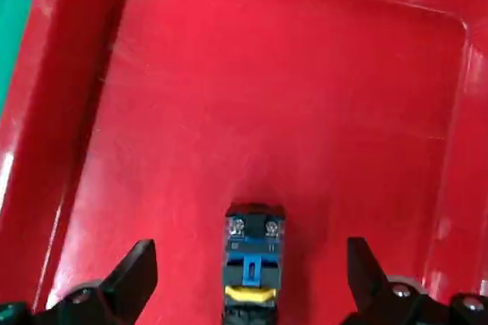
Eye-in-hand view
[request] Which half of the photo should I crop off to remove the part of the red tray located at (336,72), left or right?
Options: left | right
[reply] right
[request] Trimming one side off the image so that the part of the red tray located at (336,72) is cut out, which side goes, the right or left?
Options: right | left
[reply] right
